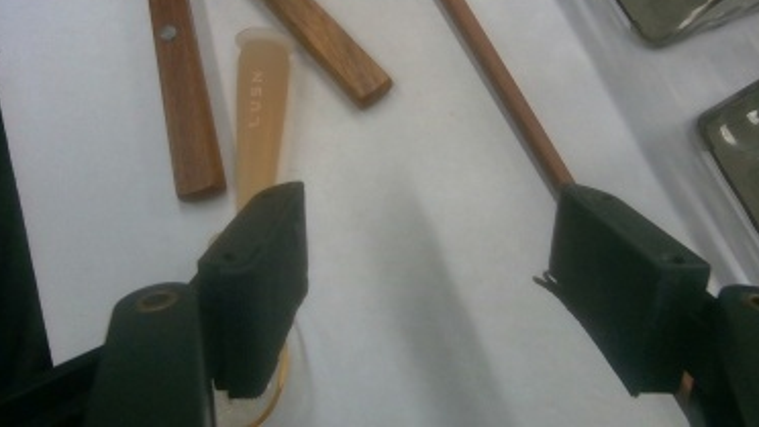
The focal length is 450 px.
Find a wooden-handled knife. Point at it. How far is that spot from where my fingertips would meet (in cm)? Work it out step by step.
Where the fingertips would meet: at (424, 207), depth ≈ 11.2 cm
Wooden-handled knife: at (196, 156), depth ≈ 14.9 cm
Forward = object depth - fingertip depth = 14.9 - 11.2 = 3.7 cm
Right of the fingertips ≈ -7.4 cm
Down from the fingertips ≈ -1.5 cm
Straight-line distance = √(forward² + right² + down²) = √(3.7² + (-7.4)² + (-1.5)²) = 8.4 cm
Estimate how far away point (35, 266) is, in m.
0.15
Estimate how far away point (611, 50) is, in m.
0.18
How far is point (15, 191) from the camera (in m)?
0.17
